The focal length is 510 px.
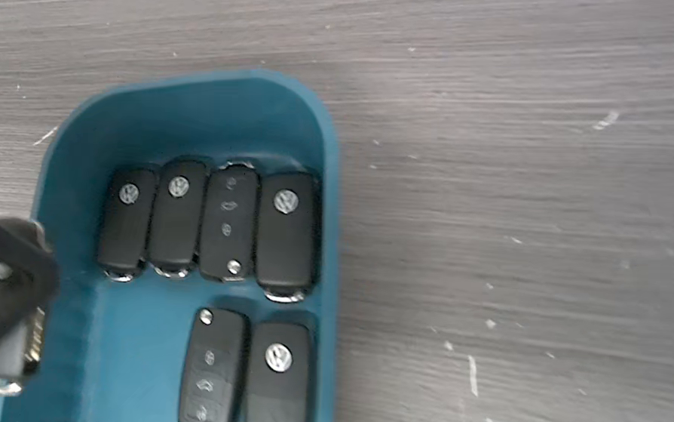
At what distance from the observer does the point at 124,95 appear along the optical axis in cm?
27.3

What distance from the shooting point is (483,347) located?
27.5 cm

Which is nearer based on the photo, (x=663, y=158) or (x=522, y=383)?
(x=522, y=383)

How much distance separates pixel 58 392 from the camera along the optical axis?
26.1 cm

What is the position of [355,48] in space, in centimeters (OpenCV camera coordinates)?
(0.7, -9.4, 33.9)

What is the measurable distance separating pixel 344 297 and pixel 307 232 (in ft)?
0.134

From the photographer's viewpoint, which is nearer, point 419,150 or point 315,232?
point 315,232

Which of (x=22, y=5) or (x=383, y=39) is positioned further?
(x=22, y=5)

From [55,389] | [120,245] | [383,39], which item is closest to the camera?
[55,389]

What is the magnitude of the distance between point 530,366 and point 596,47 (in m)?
0.161

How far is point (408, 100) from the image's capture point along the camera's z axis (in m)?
0.322

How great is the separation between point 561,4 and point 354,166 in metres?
0.136

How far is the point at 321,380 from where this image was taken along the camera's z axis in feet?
0.693

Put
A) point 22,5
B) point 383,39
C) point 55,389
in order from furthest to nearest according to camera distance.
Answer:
1. point 22,5
2. point 383,39
3. point 55,389

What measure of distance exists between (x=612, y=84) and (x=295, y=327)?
19.8cm

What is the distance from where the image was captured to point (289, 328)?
0.880 ft

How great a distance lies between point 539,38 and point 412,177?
0.320 ft

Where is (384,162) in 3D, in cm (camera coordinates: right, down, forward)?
(2.3, -2.5, 31.2)

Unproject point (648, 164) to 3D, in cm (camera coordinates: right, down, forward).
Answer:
(14.1, -2.0, 29.6)

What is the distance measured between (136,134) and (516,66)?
218 millimetres

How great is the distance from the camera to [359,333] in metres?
0.284

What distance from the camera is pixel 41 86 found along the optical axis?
0.368 m

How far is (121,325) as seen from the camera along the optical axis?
292 millimetres
